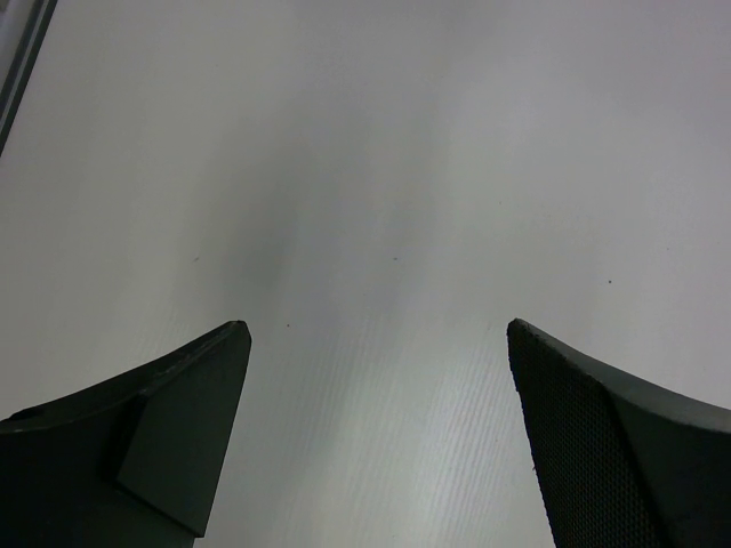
Input: What depth does the camera see the table at (376, 138) at (inches)? No need to be exact. Say it as you would aloud.
Output: thirteen inches
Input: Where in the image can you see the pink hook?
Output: pink hook not visible
